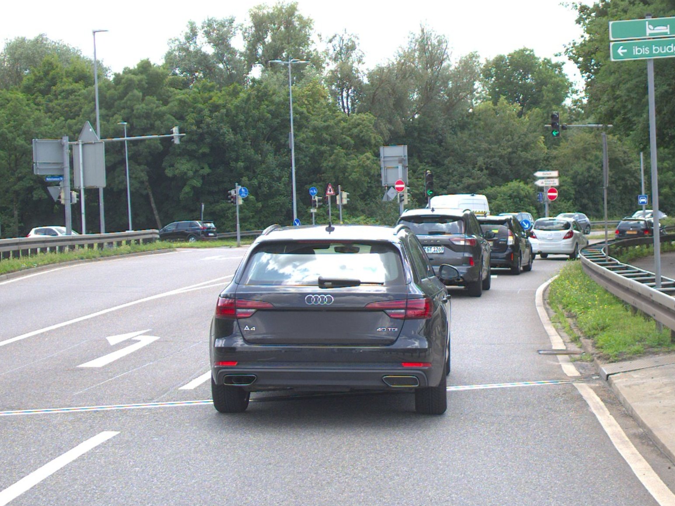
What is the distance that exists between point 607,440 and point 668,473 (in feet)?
4.21

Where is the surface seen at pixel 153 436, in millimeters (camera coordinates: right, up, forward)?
(-1274, -1263, 10378)

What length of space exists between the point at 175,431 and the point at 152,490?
232 centimetres

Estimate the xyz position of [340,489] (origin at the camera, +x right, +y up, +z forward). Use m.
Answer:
(0.01, -1.32, 8.41)

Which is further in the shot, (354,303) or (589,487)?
(354,303)

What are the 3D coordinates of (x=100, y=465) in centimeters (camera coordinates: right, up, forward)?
(-145, -130, 920)

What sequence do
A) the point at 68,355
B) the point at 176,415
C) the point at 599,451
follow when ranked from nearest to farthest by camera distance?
the point at 599,451 → the point at 176,415 → the point at 68,355

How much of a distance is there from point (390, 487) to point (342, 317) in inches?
81.2

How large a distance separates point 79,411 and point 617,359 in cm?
578

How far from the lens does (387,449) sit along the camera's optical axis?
9826mm

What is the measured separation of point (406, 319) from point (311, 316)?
657mm

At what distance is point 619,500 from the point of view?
8.05 metres

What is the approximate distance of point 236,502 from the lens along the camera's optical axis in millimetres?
7956

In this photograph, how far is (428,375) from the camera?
1032 centimetres

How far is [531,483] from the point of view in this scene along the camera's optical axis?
341 inches

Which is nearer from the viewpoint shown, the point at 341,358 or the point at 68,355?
the point at 341,358

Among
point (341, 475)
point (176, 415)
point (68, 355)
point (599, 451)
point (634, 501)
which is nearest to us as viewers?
point (634, 501)

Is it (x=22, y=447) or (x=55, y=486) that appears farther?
(x=22, y=447)

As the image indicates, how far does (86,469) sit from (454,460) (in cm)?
230

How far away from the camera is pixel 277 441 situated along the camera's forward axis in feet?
33.4

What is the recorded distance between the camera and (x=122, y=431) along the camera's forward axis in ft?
34.7

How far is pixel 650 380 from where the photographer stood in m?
13.2

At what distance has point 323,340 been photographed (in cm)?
1038
